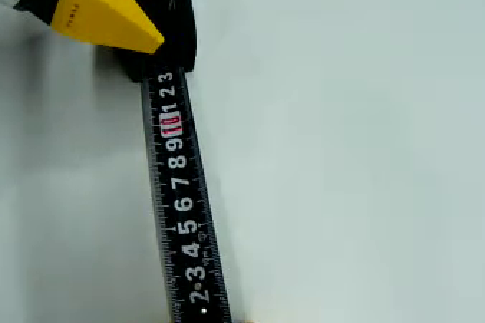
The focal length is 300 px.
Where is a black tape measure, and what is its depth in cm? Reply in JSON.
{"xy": [192, 267], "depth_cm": 11.8}
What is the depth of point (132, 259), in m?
0.14
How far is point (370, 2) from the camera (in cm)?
17.8
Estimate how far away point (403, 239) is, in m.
0.13
